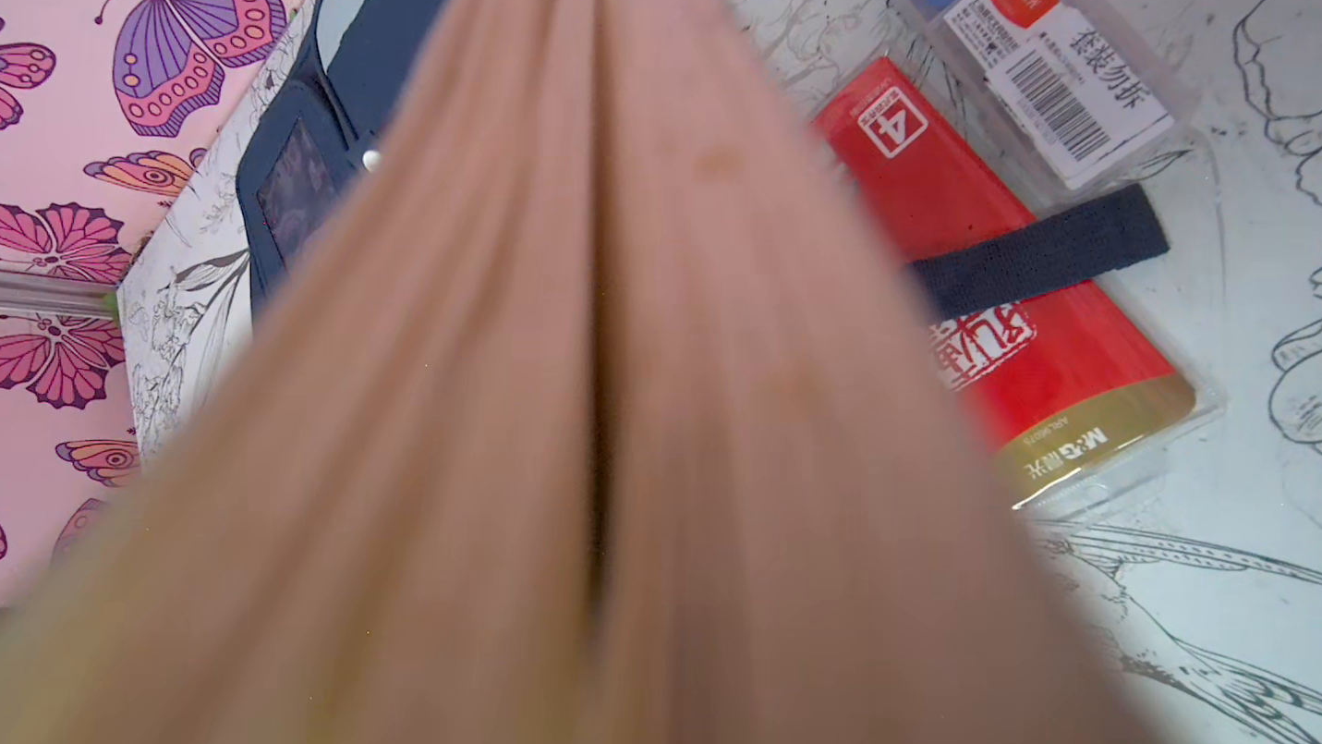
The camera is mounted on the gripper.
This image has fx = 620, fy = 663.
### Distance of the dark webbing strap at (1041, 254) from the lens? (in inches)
Around 8.6 in

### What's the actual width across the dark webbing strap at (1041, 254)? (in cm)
Around 2.4 cm

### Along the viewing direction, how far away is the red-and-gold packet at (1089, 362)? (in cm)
Around 21.2 cm

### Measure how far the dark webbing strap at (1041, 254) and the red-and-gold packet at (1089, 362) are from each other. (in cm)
Around 3.8 cm

